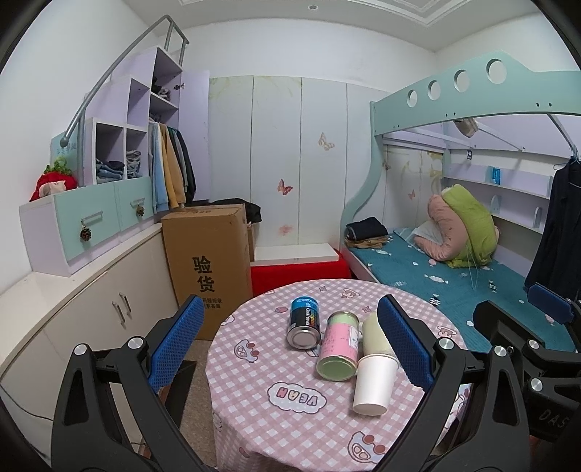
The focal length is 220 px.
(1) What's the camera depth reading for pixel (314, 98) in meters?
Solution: approx. 1.618 meters
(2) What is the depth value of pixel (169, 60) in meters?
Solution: approx. 1.063 meters
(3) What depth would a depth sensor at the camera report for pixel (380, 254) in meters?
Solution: approx. 1.589 meters
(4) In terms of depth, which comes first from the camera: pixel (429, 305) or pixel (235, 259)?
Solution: pixel (429, 305)
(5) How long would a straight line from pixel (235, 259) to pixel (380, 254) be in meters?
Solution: approx. 1.060 meters
